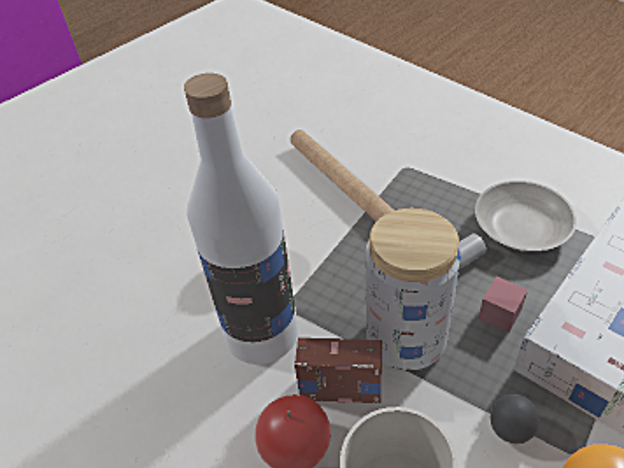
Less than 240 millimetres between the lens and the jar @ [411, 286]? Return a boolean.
False
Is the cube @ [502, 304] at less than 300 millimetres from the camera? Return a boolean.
False
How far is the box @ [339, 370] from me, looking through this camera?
Approx. 547 millimetres
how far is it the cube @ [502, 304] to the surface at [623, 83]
Approx. 2319 millimetres
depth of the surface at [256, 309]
Approx. 559 millimetres
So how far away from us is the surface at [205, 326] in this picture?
Approx. 662 millimetres
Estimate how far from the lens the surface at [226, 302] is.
Approx. 556 millimetres
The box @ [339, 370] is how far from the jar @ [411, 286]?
Approx. 105 millimetres
